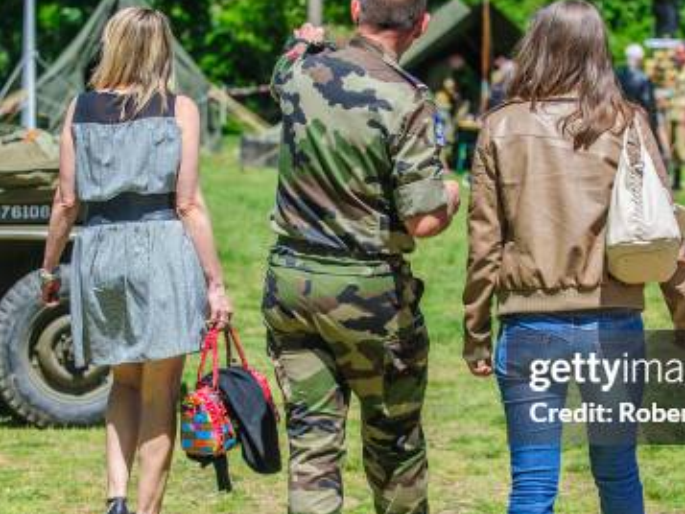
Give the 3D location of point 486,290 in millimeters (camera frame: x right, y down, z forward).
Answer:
(403, 94, 4762)

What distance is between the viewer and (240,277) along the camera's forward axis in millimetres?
14076

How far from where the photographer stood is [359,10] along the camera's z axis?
202 inches

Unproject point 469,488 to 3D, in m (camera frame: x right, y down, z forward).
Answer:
(0.54, 0.99, 7.25)

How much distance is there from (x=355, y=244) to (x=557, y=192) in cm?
64

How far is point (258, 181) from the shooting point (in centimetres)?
2362

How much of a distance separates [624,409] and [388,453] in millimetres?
783

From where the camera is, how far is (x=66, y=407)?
8.43m

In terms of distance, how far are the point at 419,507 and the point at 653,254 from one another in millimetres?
1173

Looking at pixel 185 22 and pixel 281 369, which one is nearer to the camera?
pixel 281 369

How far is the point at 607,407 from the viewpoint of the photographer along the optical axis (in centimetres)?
486

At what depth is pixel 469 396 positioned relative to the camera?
30.6 ft

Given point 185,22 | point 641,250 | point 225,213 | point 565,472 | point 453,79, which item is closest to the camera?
point 641,250

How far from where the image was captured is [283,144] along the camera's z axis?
5162mm

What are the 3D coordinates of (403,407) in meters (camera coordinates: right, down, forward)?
(0.19, 0.46, 5.21)

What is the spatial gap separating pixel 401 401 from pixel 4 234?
11.6 feet

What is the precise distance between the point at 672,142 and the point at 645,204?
55.5 feet

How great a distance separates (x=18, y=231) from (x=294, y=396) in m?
3.45

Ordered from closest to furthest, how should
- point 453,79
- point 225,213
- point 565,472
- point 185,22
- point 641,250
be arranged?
1. point 641,250
2. point 565,472
3. point 225,213
4. point 453,79
5. point 185,22

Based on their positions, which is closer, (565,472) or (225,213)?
(565,472)

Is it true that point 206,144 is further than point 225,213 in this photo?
Yes

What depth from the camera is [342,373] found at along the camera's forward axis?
515cm

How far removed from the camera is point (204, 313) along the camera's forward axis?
5.92 metres
